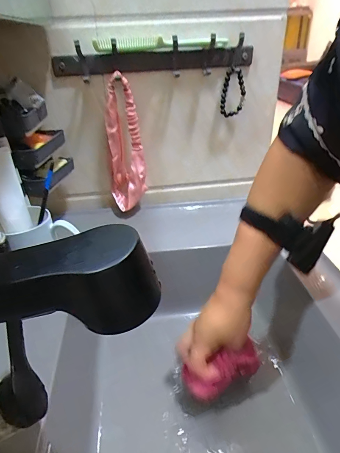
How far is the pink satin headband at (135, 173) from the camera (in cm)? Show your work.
Edge pixels: (117, 70), (130, 211)
True size ≈ 25.6 cm
Size in the image = √((130 - 117)² + (211 - 70)²) = 142 px
Focal length ≈ 320 px
Depth = focal length × true size / size in the image = 320 × 25.6 / 142 = 57.7 cm
